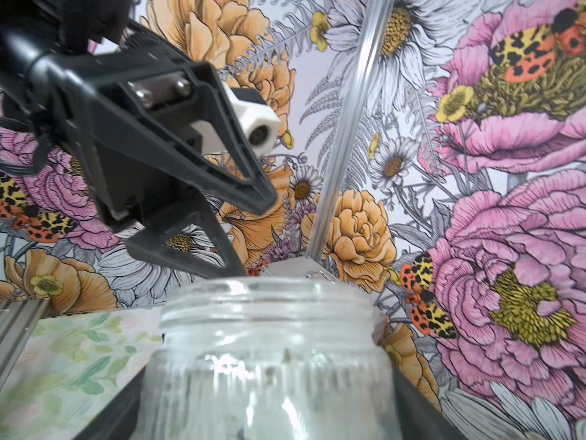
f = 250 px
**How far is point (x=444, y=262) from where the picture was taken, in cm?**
48.6 cm.

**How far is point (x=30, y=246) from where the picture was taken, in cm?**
46.4 cm.

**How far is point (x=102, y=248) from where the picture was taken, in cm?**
53.0 cm.

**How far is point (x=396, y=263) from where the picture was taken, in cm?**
57.2 cm.

